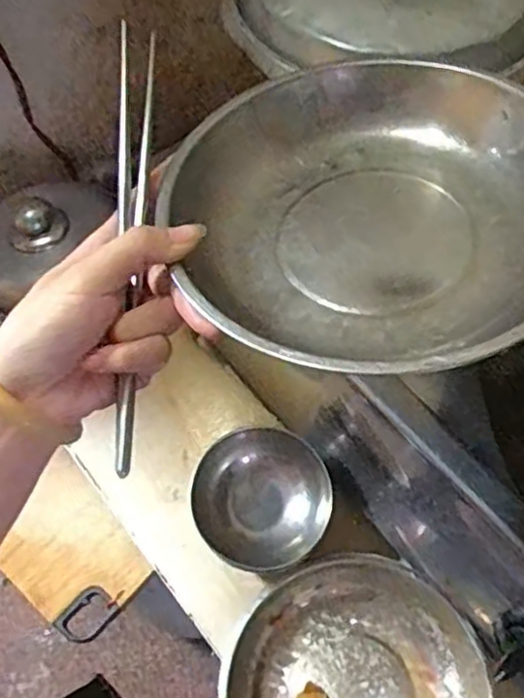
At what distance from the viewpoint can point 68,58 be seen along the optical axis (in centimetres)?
69.7

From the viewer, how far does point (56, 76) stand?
2.271 ft

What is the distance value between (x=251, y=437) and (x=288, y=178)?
0.258m

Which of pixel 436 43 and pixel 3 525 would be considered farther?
pixel 436 43

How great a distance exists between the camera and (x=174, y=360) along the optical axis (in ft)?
2.221

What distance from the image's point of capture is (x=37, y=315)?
11.41 inches

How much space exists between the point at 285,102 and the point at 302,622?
411 mm

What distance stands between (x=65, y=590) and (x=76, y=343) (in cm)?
44.4

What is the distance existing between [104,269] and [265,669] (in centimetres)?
39.7

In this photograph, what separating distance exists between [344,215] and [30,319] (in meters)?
0.173

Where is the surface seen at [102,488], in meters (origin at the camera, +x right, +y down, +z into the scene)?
(-0.151, 0.132, 0.653)

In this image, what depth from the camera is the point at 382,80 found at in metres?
0.376

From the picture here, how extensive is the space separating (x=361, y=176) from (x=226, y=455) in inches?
10.95

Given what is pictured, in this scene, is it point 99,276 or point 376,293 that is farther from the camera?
point 376,293

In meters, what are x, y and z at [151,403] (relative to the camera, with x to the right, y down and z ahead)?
(-0.107, 0.053, 0.665)

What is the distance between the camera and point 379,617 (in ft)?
1.880

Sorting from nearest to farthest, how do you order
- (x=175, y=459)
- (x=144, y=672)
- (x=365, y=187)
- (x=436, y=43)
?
(x=365, y=187) < (x=436, y=43) < (x=175, y=459) < (x=144, y=672)

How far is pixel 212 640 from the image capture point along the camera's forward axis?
56.6 centimetres

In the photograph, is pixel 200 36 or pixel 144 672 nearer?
pixel 200 36

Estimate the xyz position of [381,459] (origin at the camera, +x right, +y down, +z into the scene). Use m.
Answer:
(0.113, 0.104, 0.642)

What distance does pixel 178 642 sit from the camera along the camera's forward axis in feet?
4.005

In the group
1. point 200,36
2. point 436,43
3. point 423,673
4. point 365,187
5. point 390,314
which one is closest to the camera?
point 390,314

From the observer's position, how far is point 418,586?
0.567 meters
